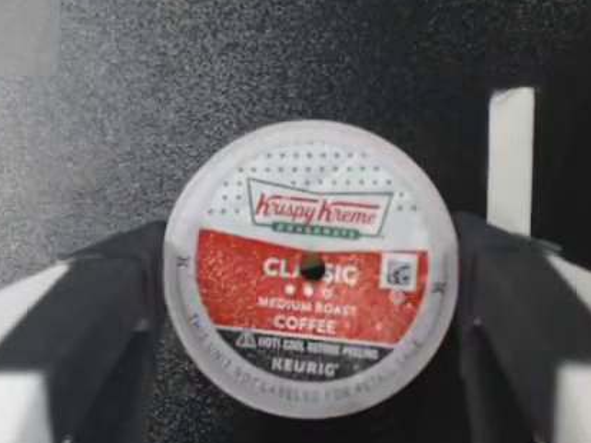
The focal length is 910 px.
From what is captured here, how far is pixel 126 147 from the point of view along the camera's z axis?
0.192m

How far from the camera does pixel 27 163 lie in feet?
0.631

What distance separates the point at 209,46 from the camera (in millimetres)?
192

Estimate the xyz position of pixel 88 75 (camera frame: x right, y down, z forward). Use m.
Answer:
(-0.044, -0.031, 0.193)

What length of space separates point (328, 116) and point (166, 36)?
0.038m

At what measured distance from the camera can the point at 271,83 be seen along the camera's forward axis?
0.192 metres

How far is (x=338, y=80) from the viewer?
0.627ft

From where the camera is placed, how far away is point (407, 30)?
191 mm

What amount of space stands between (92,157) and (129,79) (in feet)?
0.060

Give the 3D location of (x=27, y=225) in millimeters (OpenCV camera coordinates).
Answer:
(-56, 1, 192)

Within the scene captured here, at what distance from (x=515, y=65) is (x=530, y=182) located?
25 mm

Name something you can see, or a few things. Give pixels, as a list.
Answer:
- capsule (312,267)

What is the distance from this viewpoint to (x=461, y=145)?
189 mm

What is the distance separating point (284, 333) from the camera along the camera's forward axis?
4.64 inches

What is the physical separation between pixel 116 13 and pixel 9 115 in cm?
3.1
